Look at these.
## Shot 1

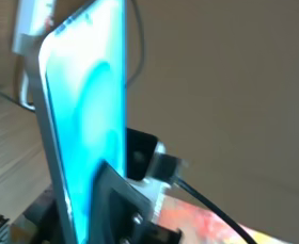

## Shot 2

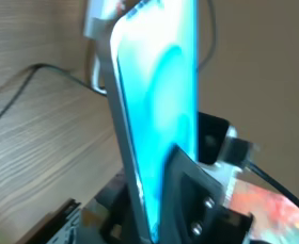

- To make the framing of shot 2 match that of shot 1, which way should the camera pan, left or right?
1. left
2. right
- 2.
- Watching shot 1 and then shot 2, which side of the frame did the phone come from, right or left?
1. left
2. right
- 1.
